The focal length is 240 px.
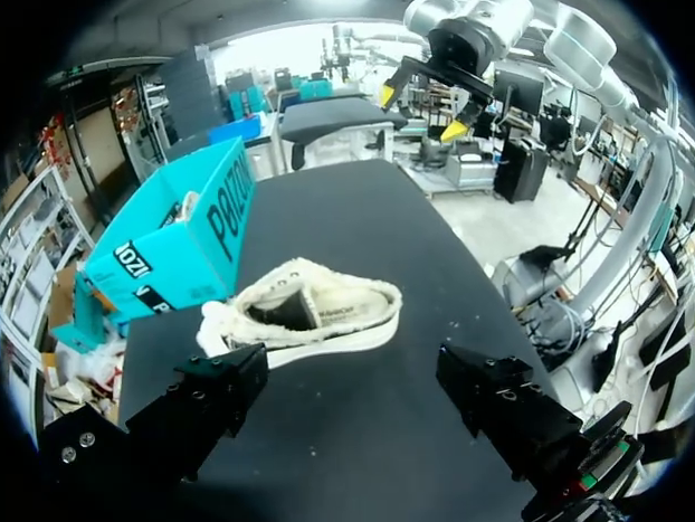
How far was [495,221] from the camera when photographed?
5.250 ft

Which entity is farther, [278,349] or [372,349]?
[372,349]

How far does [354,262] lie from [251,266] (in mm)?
182

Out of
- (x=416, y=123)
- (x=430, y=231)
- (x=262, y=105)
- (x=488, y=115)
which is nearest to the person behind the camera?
(x=430, y=231)

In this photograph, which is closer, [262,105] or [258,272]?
[258,272]

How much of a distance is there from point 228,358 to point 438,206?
1899 mm

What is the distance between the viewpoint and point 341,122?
1093 millimetres

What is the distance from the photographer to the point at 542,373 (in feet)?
0.703

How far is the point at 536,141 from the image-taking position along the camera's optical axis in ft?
4.763

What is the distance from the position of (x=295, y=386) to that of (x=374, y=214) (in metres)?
0.353

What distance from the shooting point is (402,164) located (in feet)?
7.039

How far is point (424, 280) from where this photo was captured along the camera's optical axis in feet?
1.144

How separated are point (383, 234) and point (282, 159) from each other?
1078 millimetres

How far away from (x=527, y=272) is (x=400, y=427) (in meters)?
1.000

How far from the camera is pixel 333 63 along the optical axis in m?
1.035

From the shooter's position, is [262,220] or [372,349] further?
[262,220]

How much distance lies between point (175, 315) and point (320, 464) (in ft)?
1.095

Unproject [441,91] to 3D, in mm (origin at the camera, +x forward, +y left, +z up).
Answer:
(2695, -1412, 2594)

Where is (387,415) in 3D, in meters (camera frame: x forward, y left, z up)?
(0.221, -0.044, -0.172)

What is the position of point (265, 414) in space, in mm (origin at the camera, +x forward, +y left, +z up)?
(227, 99, -182)

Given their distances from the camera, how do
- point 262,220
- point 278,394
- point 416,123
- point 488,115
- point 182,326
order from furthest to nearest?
point 416,123
point 488,115
point 262,220
point 182,326
point 278,394

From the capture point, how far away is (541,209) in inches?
67.69

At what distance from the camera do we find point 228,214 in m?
0.384
